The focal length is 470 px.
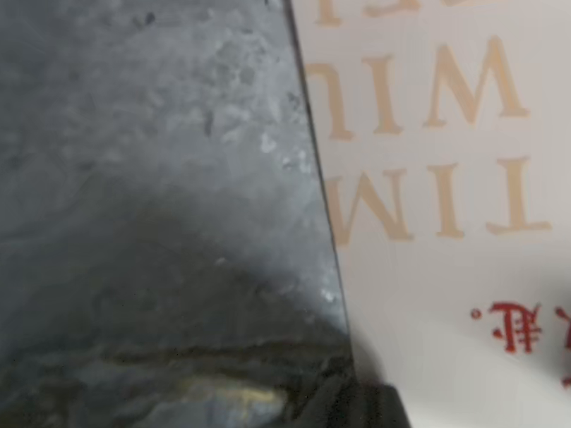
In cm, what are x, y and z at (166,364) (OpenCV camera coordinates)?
(-1.9, 2.3, 9.0)

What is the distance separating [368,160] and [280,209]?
0.72 inches

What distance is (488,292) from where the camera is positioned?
3.36 inches

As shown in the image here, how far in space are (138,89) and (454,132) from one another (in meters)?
0.05

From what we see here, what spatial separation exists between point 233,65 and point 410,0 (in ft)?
0.10

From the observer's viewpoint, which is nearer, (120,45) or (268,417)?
(120,45)

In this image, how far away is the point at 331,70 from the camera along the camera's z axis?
0.08m

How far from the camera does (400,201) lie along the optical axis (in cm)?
8.6

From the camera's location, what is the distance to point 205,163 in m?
0.08

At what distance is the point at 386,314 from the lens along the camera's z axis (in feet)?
0.31

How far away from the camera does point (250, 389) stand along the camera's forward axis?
0.10 metres

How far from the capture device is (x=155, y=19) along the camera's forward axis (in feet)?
0.26

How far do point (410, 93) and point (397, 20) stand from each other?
0.039 ft

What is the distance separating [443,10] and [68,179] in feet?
0.21

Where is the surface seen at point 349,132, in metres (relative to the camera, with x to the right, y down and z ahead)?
(0.012, -0.014, 0.086)

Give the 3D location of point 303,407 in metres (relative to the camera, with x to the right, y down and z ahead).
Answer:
(0.005, 0.035, 0.099)

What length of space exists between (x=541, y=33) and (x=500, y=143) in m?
0.02

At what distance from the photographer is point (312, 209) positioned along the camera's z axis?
0.300ft

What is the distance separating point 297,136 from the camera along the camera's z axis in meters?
0.09
